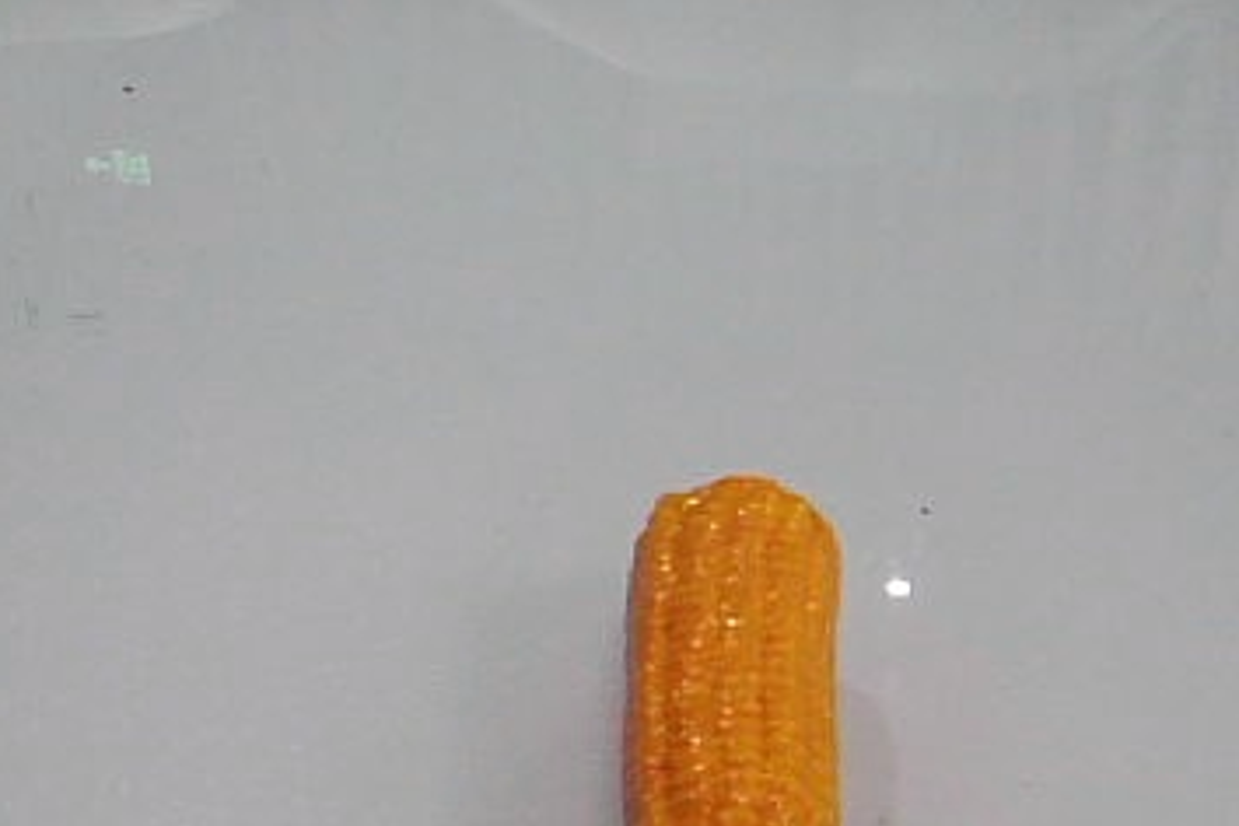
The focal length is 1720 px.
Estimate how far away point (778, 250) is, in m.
0.57
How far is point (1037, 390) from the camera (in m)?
0.49
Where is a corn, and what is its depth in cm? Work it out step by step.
Pixel: (733, 610)
Edges: (631, 698), (834, 698)
Apparent size = 834 - 631 = 203 px
Physical size ≈ 3.9 cm
Depth = focal length · physical size / apparent size = 1720 · 3.9 / 203 = 33.0 cm
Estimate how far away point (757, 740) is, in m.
0.31
